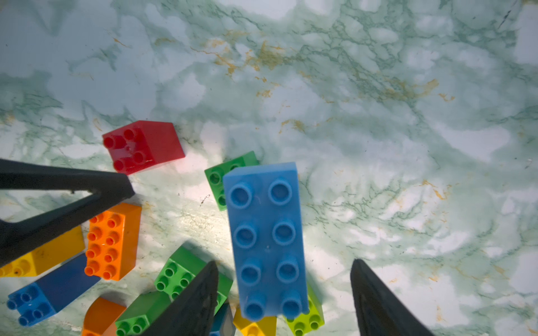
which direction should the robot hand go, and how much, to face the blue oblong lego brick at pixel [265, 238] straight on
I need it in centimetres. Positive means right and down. -0.7, -2.6
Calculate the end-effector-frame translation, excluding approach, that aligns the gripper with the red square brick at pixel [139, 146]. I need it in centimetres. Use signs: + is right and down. -10.4, -3.8
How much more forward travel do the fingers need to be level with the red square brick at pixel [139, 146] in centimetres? 6.5
